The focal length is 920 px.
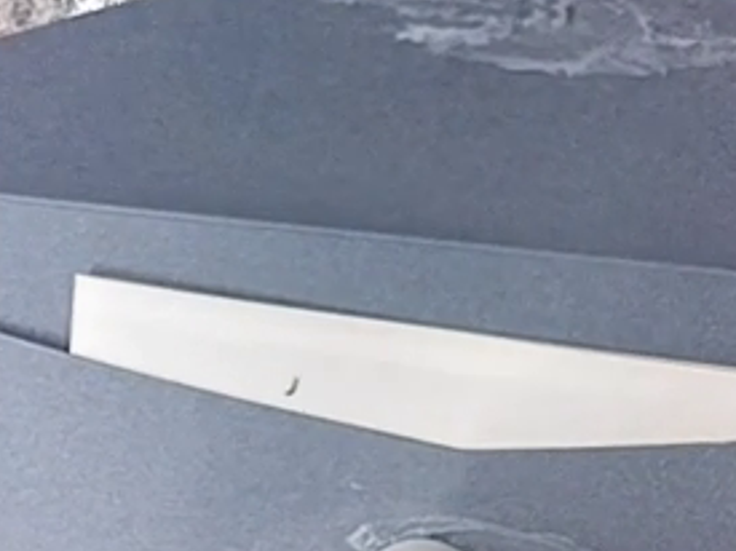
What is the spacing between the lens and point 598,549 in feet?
0.402

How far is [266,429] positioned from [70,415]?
0.096 feet

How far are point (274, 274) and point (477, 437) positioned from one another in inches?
1.38

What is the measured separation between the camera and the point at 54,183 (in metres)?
0.123

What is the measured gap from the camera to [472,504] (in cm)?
12.3

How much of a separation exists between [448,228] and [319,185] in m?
0.018

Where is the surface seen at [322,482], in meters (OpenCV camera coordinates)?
(-0.006, 0.029, 0.125)

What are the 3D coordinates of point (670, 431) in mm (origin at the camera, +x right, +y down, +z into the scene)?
(41, 22, 120)

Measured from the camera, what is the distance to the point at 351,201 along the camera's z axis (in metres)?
0.118

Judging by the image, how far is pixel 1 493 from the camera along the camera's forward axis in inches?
5.14

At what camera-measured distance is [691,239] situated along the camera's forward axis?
115 millimetres

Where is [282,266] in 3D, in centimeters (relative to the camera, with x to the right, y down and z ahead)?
(-1.1, -0.1, 12.2)

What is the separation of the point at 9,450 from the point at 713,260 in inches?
4.11

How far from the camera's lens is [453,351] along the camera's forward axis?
121mm

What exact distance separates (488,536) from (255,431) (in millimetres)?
35

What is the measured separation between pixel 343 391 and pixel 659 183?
5.0 cm

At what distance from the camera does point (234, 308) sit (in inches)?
4.86

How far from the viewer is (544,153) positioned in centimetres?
11.1
